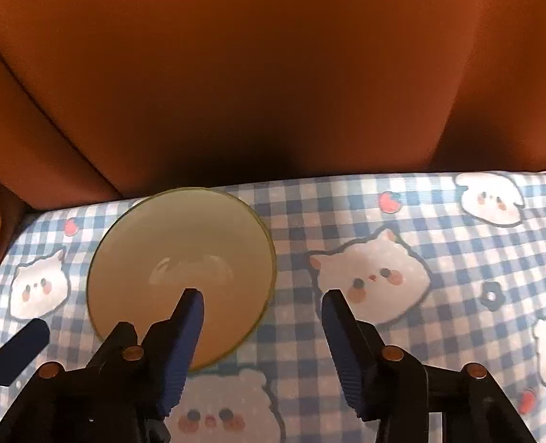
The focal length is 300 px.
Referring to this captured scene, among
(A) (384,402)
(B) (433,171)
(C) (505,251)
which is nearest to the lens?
(A) (384,402)

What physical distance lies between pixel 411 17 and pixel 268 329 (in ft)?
0.81

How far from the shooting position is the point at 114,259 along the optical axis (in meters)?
0.18

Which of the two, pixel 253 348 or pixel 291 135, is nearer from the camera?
pixel 253 348

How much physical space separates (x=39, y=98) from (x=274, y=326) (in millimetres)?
260

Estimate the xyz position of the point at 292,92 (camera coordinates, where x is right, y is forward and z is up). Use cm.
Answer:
(1.5, 20.2, 9.4)

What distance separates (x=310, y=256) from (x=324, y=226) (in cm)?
3.3

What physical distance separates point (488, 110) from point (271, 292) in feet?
0.84

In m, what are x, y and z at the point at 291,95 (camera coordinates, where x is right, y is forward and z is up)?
(0.014, 0.204, 0.093)

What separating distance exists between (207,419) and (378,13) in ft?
0.98

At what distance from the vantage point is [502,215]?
0.25 m

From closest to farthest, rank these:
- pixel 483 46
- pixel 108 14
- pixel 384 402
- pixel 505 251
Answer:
pixel 384 402 < pixel 108 14 < pixel 483 46 < pixel 505 251

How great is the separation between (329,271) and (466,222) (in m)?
0.15

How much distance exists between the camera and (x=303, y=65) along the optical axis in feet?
0.59

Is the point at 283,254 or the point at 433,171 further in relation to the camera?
the point at 433,171

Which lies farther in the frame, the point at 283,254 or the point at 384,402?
the point at 283,254

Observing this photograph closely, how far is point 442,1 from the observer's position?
5.02 inches

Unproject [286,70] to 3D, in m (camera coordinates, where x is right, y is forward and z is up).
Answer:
(0.010, 0.184, 0.104)

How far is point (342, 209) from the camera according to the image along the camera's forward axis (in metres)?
0.27

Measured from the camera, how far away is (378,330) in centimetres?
20.5

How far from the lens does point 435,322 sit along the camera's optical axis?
0.20 metres

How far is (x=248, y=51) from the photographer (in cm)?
16.8

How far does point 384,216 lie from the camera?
26.0 centimetres
